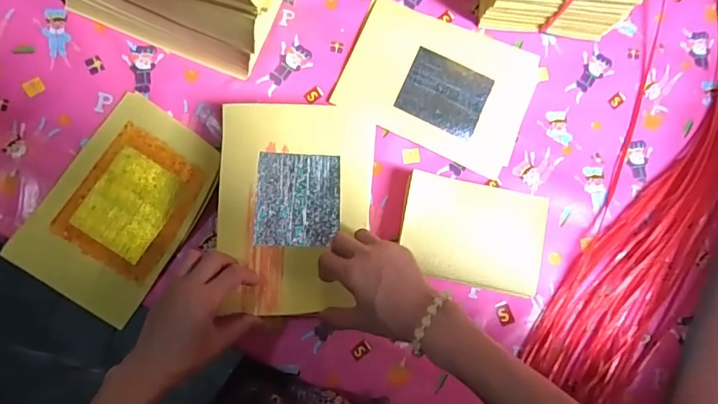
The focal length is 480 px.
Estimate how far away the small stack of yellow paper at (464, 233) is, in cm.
56.6
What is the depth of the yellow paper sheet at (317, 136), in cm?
51.4
